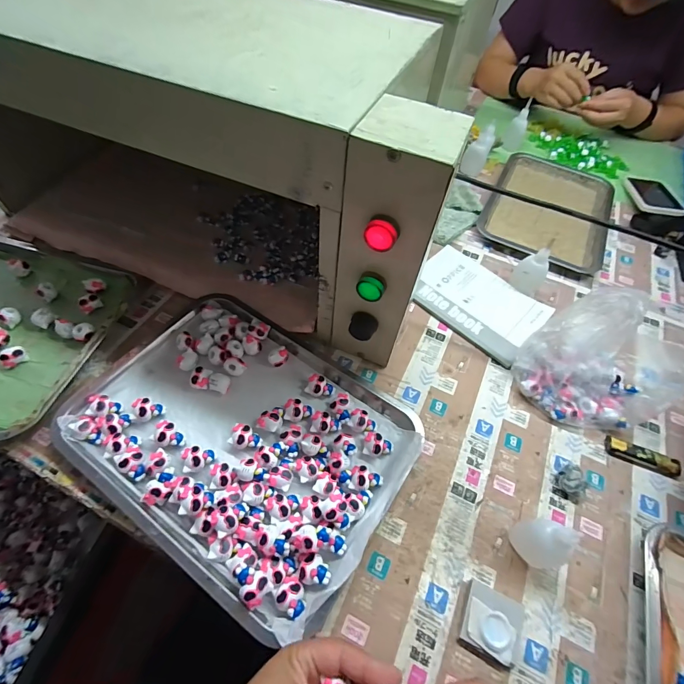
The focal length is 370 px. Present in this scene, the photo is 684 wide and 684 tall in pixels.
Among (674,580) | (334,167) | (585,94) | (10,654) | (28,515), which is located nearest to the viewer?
(334,167)

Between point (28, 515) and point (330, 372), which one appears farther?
point (28, 515)

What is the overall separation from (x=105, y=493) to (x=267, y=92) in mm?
397

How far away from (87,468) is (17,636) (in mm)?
297

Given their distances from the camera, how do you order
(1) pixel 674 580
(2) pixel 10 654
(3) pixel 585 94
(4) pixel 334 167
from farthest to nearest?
(3) pixel 585 94 → (2) pixel 10 654 → (1) pixel 674 580 → (4) pixel 334 167

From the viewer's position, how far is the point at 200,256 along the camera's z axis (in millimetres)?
547

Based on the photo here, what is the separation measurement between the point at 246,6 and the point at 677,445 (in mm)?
712

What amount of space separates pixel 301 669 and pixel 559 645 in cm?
24.4

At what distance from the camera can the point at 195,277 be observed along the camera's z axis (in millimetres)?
524

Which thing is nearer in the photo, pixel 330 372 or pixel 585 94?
pixel 330 372

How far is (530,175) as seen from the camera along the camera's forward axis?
749mm

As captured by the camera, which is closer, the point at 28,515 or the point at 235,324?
the point at 235,324

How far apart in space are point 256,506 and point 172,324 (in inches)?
10.03

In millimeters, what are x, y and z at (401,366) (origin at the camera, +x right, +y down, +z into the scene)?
(80, 33, 491)

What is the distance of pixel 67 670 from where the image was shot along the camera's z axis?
49.3 centimetres

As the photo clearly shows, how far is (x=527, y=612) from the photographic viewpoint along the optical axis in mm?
349

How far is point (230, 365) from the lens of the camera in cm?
44.6

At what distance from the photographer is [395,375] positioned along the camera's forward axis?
48.3 centimetres

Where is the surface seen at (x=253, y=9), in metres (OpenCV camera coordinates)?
(-0.094, -0.350, 0.389)

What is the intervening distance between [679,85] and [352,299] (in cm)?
96.0

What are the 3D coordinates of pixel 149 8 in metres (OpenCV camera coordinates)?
(-0.199, -0.344, 0.381)

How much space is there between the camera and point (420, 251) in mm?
323

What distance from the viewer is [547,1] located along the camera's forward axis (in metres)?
0.829
